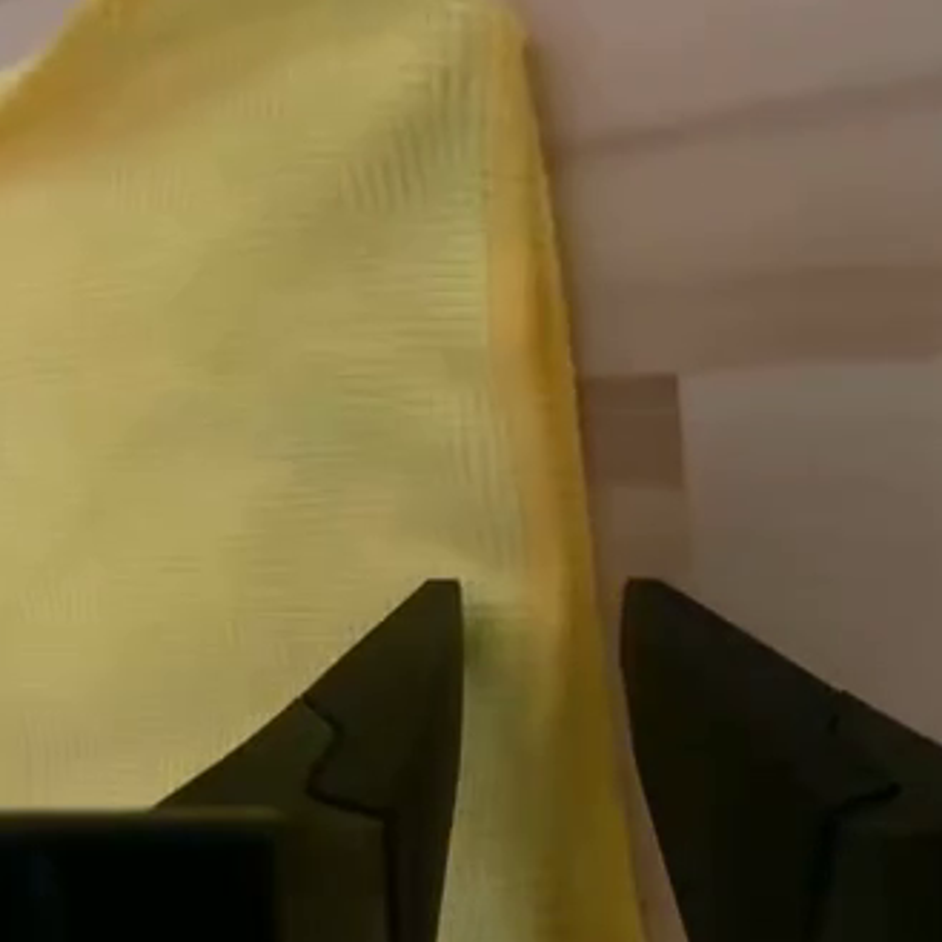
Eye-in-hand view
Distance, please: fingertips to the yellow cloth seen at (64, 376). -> 8.3 cm
